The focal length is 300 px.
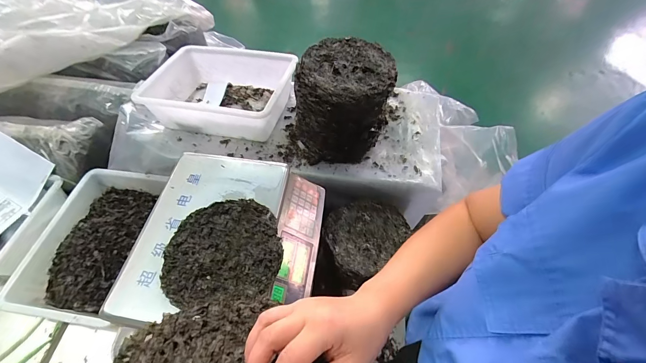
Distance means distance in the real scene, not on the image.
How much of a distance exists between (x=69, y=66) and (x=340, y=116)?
102.8 centimetres

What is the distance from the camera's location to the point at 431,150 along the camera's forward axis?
0.775 meters

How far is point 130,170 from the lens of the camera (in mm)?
822

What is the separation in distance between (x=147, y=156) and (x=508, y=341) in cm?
85.4

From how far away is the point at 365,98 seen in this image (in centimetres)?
58.6

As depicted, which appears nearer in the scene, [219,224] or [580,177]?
[580,177]

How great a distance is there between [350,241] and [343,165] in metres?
0.186

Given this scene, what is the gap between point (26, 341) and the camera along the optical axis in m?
0.675

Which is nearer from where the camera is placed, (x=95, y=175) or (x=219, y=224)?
(x=219, y=224)

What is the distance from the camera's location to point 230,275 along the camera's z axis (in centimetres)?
47.9

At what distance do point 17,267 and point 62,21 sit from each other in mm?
977

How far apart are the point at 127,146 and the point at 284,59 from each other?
0.497 meters

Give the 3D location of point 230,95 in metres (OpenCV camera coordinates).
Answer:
(-0.282, -0.261, 0.902)

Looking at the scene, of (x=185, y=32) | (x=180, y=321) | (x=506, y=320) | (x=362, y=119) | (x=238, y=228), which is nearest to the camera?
(x=506, y=320)

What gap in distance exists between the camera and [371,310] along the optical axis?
28.8 centimetres

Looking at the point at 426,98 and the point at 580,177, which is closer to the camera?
the point at 580,177

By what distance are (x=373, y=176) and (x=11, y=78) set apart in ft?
3.764

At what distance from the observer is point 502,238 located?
0.893ft

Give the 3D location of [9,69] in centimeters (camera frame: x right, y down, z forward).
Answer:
(-94.7, -33.8, 89.9)

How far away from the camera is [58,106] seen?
3.105 ft

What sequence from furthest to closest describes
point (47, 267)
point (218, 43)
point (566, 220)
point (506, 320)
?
point (218, 43), point (47, 267), point (506, 320), point (566, 220)

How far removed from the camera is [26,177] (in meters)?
0.810

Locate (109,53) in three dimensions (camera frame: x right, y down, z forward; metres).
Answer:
(-0.759, -0.457, 1.059)
